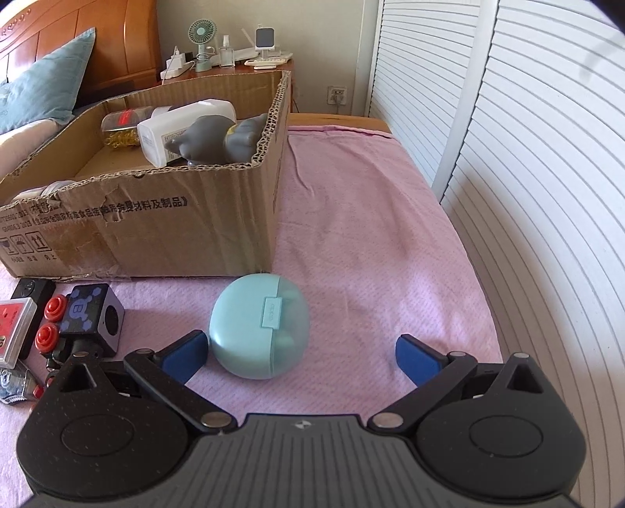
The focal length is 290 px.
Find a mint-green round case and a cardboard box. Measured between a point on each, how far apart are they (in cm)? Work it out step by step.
Mint-green round case: pixel (260, 326), depth: about 12.9 cm
Cardboard box: pixel (176, 230), depth: about 13.9 cm
Offset in the image plane: about 6.5 cm
Depth offset = 13.9 - 12.9 = 1.0 cm
Distance = sqrt(offset in the image plane^2 + depth offset^2) = sqrt(6.5^2 + 1.0^2) = 6.6 cm
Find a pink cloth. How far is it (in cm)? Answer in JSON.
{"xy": [363, 234], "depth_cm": 20.6}
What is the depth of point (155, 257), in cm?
15.4
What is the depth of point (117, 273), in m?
0.164
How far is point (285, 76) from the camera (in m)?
0.252
